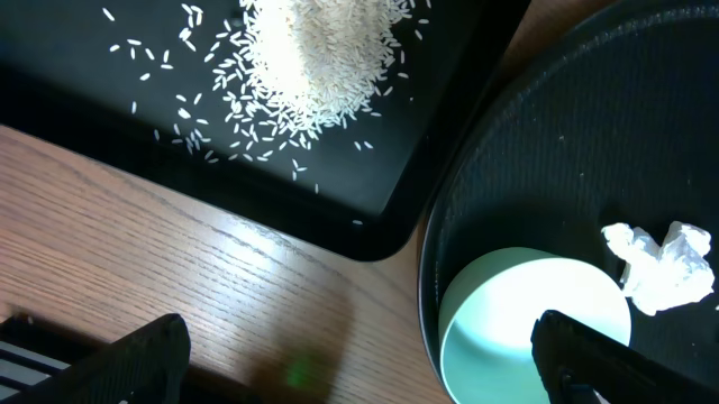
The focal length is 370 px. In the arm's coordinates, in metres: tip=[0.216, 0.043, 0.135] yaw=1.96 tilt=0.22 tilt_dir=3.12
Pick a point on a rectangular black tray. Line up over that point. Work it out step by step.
Rectangular black tray: at (71, 84)
Spot straight below the gripper: (341, 197)
Offset right in the picture ≈ -0.154 m
Offset up in the picture ≈ 0.069 m
Picture right, in the arm's axes = (cos(yaw), sin(yaw)) = (cos(1.96), sin(1.96)) = (-0.379, 0.925)
Picture up, in the arm's axes = (-sin(yaw), cos(yaw)) = (-0.925, -0.379)
Move = offset right · picture right + offset up · picture up = -0.154 · (-0.379, 0.925) + 0.069 · (-0.925, -0.379) = (-0.005, -0.169) m
New position = tip + move = (0.216, 0.043) + (-0.005, -0.169) = (0.211, -0.126) m
Length of the move = √((-0.005)² + (-0.169)²) = 0.169 m
Lined up before the move (within 0.02 m)? 0.169 ≥ 0.02, so no
